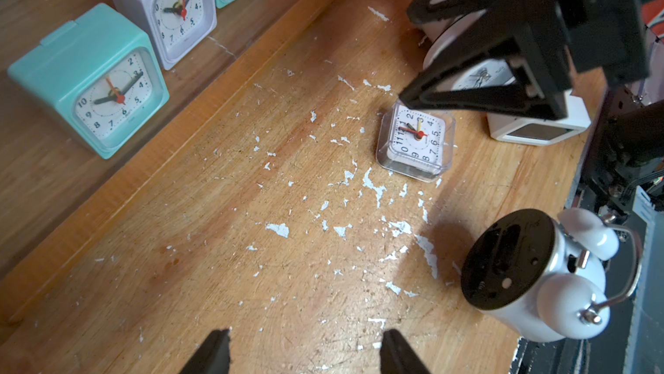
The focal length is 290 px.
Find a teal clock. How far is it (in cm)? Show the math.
Pixel: (91, 74)
Endpoints: (56, 115), (142, 31)
Span in pixels = sqrt((142 - 56)^2 + (115 - 31)^2) = 120 px
True span ≈ 5.9 cm
Depth = focal length * true span / span in pixels = 290 * 5.9 / 120 = 14.3 cm
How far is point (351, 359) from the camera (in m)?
0.220
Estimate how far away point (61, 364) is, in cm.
17.2
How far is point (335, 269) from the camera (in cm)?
23.5
